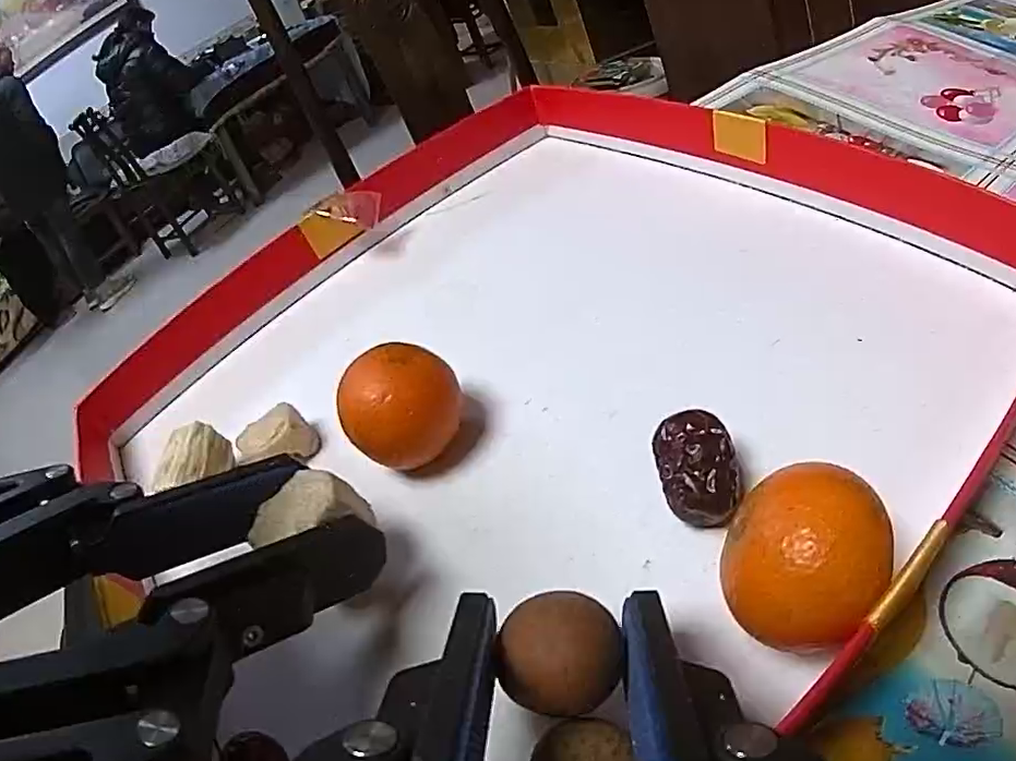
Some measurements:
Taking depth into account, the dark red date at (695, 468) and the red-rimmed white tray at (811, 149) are 137 mm apart.
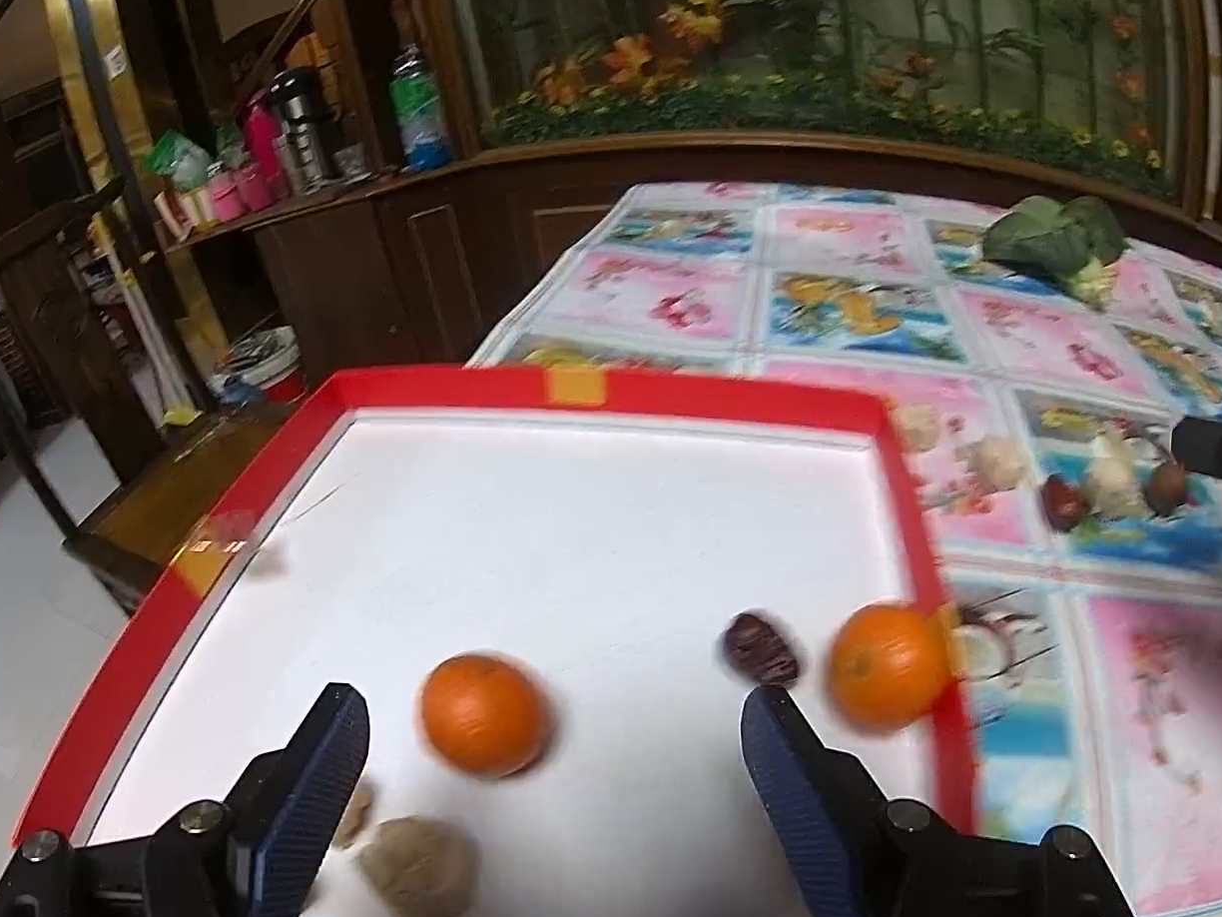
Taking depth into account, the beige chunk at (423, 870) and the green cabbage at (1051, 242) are 571 mm apart.
